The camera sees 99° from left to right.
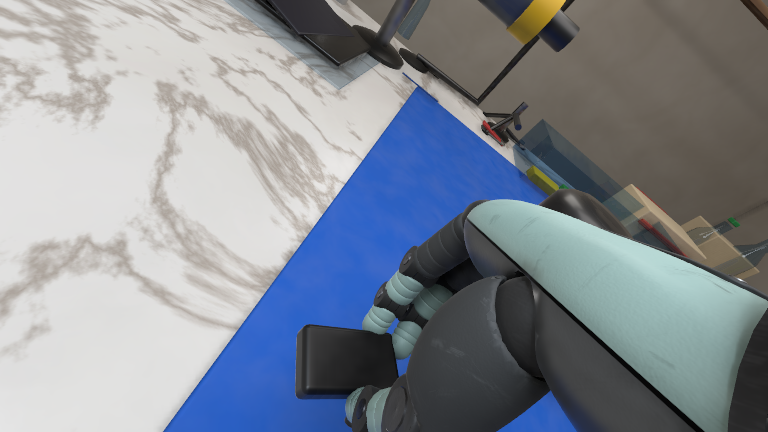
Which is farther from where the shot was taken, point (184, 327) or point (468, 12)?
point (468, 12)

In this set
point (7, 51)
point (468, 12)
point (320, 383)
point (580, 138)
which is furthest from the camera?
point (580, 138)

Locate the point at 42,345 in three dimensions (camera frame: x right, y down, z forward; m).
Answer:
(-0.213, 0.081, 0.205)

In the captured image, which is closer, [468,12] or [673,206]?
[468,12]

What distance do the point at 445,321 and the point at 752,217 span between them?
12.115 ft

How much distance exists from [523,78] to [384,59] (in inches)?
76.43

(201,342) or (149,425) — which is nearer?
(149,425)

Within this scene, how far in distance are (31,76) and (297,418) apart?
397mm

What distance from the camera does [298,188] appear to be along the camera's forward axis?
0.421 meters

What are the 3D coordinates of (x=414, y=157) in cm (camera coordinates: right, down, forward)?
(6.0, -11.6, 64.8)

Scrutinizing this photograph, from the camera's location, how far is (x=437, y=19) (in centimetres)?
237.4

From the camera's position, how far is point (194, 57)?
0.466 metres

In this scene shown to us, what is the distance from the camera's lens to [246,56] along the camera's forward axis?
21.43 inches

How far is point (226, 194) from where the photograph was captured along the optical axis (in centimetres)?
35.3

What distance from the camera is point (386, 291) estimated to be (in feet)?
0.542

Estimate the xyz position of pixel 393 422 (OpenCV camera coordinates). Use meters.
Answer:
(0.003, 0.058, 0.092)

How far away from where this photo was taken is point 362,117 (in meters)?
0.646

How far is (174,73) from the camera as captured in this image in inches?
16.63

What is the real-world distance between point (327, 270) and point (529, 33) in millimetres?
803

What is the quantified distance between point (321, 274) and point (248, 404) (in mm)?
136

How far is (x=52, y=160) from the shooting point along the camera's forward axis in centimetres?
27.5

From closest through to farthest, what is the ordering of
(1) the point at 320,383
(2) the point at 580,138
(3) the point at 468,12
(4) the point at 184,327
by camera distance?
(1) the point at 320,383
(4) the point at 184,327
(3) the point at 468,12
(2) the point at 580,138

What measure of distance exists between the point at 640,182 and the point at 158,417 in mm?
3303
